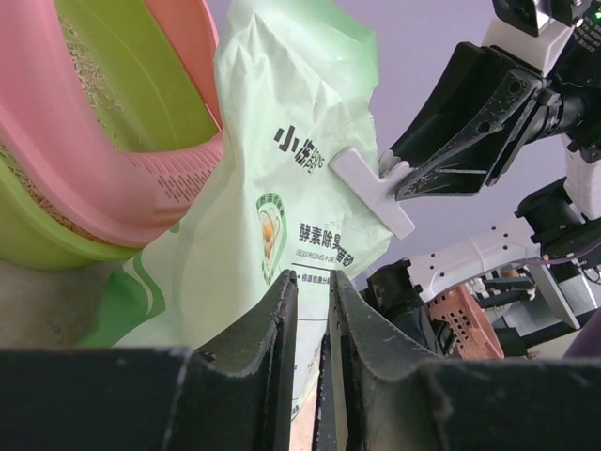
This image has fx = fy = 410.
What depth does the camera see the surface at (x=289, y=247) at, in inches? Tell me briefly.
The camera sees the surface at (x=289, y=247) at a depth of 9.4 in.
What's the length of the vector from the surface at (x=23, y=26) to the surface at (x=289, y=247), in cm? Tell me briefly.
A string stretched from the surface at (x=23, y=26) to the surface at (x=289, y=247) would measure 18.2 cm.
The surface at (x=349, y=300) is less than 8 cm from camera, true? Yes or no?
No
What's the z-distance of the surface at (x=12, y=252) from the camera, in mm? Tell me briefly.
The distance between the lens and the surface at (x=12, y=252) is 255 mm.
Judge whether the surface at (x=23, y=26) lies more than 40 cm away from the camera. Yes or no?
No
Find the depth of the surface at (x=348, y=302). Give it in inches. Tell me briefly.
The distance between the lens and the surface at (x=348, y=302) is 4.2 in.
